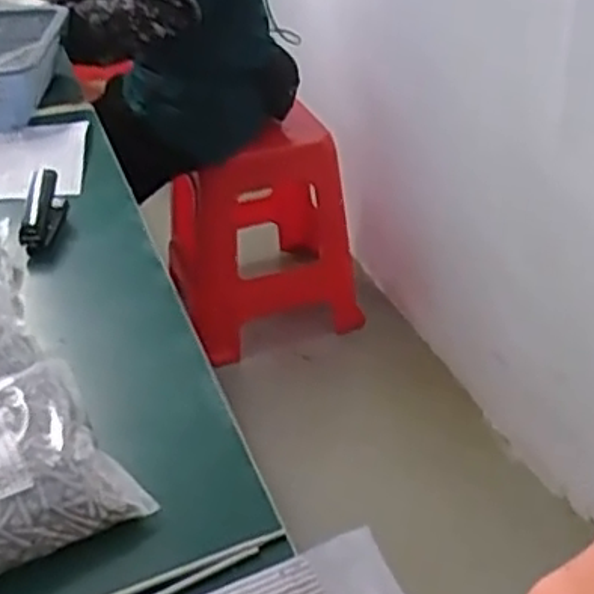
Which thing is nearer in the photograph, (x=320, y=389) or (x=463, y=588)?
(x=463, y=588)

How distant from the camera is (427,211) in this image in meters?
1.520

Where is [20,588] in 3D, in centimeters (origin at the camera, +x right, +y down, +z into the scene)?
(-19.0, 20.1, 60.4)

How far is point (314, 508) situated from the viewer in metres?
1.762

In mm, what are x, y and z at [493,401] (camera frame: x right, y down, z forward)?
(368, 196, 1578)

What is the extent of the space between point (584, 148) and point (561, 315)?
0.310 m

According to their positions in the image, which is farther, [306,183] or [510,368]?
[306,183]

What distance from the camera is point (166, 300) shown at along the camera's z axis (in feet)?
2.783

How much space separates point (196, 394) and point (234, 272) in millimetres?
1098

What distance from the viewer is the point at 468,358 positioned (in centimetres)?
160.6

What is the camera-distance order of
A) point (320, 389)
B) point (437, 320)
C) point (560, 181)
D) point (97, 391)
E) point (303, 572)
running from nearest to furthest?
point (303, 572), point (97, 391), point (560, 181), point (437, 320), point (320, 389)

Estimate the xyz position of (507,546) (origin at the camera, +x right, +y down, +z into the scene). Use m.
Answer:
(0.429, 0.507, 1.721)

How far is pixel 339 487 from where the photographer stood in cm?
178.9

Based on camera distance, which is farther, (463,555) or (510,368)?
(463,555)

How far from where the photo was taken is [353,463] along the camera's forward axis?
181.6 centimetres

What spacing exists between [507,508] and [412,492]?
200 millimetres

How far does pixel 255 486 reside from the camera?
681 millimetres

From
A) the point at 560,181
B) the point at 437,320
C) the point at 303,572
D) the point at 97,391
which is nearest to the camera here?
the point at 303,572

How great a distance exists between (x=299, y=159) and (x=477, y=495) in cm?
79.2

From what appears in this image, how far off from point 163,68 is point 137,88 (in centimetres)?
7.0

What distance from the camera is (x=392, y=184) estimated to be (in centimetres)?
155.3

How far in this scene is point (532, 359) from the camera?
56.56 inches

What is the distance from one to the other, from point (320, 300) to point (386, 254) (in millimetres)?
207
